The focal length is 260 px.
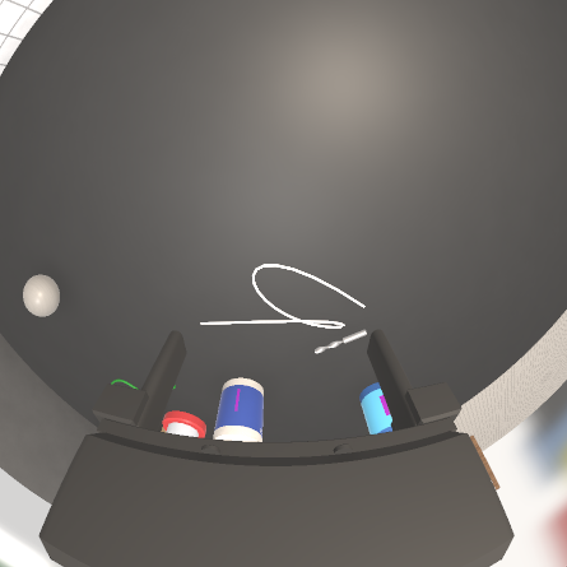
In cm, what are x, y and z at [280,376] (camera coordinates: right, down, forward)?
(-0.3, 14.8, 40.2)

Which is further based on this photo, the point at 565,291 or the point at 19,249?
the point at 565,291

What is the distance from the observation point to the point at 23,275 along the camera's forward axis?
0.311 metres

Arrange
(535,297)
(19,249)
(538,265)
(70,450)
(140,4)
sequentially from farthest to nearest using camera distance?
(70,450), (535,297), (538,265), (19,249), (140,4)

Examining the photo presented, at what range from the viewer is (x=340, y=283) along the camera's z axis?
332 millimetres

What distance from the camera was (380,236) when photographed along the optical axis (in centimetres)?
30.5

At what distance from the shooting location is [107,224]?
28.4 centimetres

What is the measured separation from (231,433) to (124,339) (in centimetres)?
22.3

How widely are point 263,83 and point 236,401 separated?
0.411 metres

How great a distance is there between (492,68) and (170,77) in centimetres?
43.3

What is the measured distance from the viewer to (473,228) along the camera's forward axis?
30.4 cm

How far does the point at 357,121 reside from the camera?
0.802 feet

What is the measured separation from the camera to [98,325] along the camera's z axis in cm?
35.5

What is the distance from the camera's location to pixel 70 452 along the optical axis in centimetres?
39.6

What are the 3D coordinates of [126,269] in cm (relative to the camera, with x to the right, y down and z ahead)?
(-21.1, -1.5, 31.3)

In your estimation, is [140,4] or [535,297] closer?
[140,4]

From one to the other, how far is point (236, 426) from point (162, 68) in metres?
0.455
